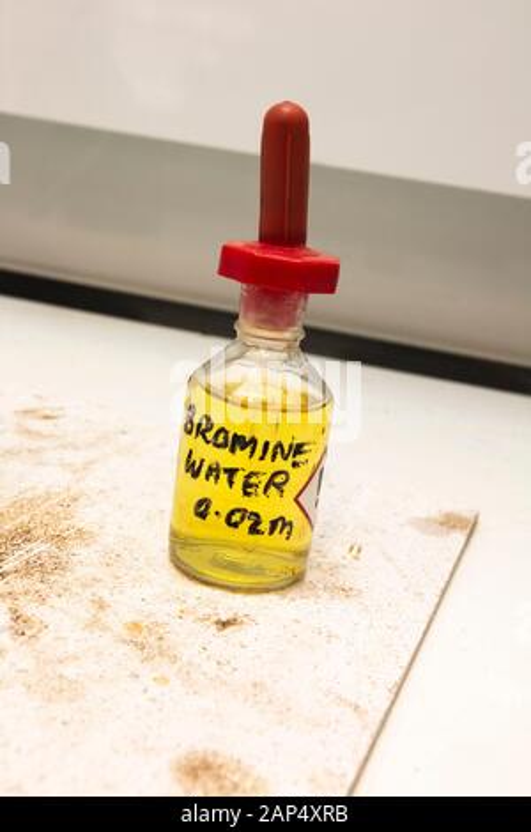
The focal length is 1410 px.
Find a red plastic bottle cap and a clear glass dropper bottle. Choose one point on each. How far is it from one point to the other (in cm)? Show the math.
Red plastic bottle cap: at (282, 215), depth ≈ 36.6 cm
Clear glass dropper bottle: at (259, 395), depth ≈ 39.0 cm
Offset in the image plane ≈ 4.7 cm
Depth offset = 39.0 − 36.6 = 2.4 cm
Straight-line distance = √(offset in the image plane² + depth offset²) = √(4.7² + 2.4²) = 5.3 cm
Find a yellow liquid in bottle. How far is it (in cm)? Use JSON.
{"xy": [248, 484], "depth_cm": 38.5}
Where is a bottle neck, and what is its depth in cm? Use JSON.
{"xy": [271, 317], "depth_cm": 37.4}
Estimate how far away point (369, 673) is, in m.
0.36
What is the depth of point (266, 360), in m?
0.39
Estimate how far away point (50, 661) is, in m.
0.35
